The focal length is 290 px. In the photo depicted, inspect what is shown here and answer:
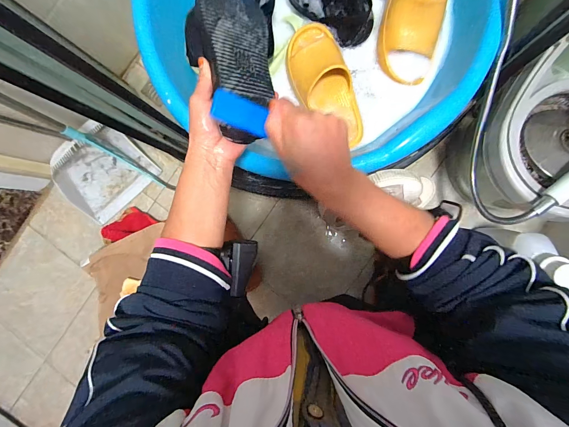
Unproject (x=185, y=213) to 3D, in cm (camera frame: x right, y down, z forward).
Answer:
(-11.5, 0.0, 34.0)

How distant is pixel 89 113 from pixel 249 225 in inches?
19.89

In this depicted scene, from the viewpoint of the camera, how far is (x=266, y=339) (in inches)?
10.62

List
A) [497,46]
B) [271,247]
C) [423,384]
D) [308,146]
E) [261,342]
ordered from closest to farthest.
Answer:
[423,384], [261,342], [308,146], [497,46], [271,247]

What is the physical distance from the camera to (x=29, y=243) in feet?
3.06

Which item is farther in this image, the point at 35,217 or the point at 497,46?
the point at 35,217

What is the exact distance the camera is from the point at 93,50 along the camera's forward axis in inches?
29.87

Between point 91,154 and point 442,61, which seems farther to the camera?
point 91,154

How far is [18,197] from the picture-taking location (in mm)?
923

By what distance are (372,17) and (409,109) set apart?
182 mm

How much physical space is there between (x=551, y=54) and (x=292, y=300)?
0.76 m

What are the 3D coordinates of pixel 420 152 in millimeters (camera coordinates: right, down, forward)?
(348, -156, 751)

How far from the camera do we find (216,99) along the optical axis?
29.5 cm

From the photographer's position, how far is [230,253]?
36.2 cm

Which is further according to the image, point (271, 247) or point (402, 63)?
point (271, 247)

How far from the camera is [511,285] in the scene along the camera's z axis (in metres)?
0.27

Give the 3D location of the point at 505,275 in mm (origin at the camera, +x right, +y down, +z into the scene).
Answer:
(206, 58, 273)

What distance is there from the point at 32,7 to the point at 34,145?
33.7 cm

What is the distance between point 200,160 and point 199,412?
0.25 m

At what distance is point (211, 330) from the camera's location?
13.06 inches

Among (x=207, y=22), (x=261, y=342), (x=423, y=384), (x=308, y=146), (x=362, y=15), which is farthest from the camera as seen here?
(x=362, y=15)

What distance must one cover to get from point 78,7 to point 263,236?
70.4 centimetres

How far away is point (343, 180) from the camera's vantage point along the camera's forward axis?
12.09 inches
